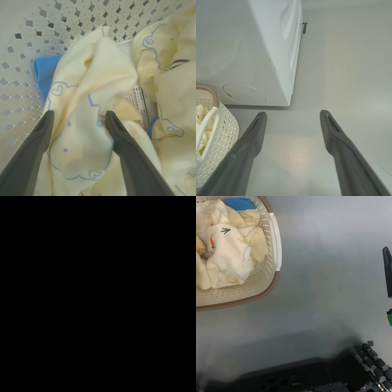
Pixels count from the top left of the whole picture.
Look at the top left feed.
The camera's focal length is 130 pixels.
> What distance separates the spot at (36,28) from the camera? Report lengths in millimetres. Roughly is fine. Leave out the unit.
106
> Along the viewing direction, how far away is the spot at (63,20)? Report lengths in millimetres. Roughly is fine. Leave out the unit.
110
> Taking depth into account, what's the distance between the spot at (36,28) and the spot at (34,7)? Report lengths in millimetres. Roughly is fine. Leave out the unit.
19
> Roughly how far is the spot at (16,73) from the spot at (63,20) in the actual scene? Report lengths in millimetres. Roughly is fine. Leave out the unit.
66
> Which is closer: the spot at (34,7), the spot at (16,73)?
spot at (34,7)
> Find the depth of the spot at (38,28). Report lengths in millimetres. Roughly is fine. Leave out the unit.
107
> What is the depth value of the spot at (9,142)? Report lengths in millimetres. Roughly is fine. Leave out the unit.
108
